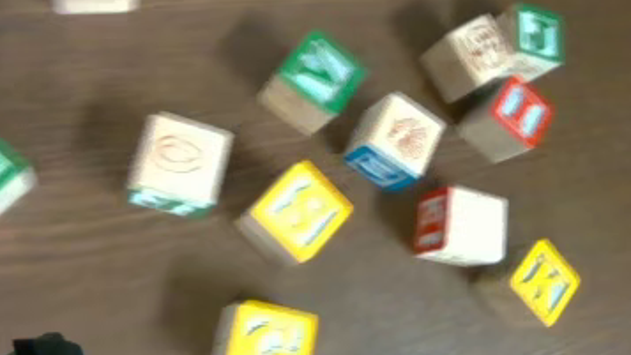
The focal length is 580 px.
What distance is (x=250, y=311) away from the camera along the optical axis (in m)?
0.220

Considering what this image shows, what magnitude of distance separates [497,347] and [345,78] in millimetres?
155

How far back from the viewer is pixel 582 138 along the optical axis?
336 millimetres

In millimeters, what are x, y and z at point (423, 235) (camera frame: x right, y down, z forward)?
(52, 28, 275)

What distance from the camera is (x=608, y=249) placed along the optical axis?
324mm

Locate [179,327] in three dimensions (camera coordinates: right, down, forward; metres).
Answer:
(-0.055, 0.061, 0.239)

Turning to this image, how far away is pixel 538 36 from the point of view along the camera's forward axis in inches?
11.82

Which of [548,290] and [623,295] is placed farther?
[623,295]

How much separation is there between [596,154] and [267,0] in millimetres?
214

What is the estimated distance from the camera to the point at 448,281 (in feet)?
0.933

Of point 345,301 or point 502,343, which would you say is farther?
point 502,343

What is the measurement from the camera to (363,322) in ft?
0.871

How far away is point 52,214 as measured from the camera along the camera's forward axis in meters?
0.233

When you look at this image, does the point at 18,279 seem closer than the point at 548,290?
Yes

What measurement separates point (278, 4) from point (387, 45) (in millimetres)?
62

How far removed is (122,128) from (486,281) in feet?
0.604

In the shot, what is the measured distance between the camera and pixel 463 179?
0.988ft

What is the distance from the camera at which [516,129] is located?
0.924ft

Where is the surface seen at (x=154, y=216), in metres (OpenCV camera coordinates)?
(-0.067, 0.016, 0.246)

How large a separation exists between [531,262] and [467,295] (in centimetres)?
3.8

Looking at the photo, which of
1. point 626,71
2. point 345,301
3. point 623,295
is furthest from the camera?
point 626,71

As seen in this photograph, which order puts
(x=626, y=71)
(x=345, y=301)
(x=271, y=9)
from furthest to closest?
(x=626, y=71) → (x=271, y=9) → (x=345, y=301)

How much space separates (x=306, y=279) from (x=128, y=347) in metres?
0.078
